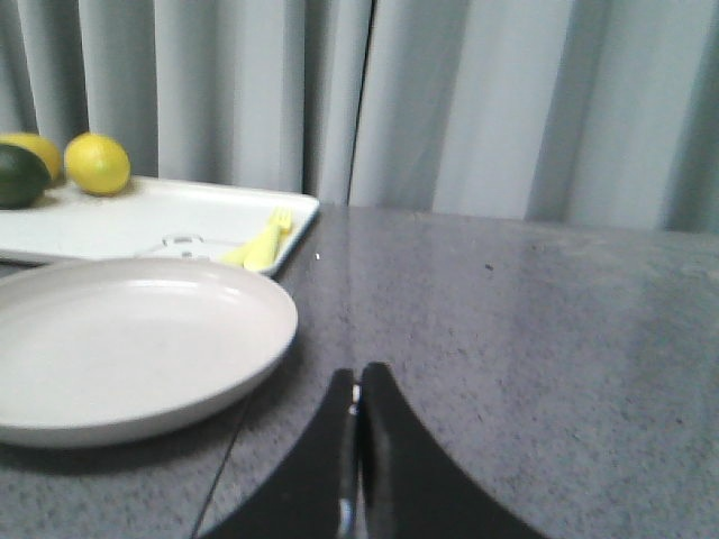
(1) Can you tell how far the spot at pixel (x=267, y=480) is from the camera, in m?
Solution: 0.075 m
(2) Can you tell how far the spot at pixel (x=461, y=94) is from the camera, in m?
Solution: 0.687 m
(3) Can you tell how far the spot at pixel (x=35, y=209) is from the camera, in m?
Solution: 0.577 m
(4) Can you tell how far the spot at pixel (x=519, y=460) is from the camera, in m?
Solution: 0.264 m
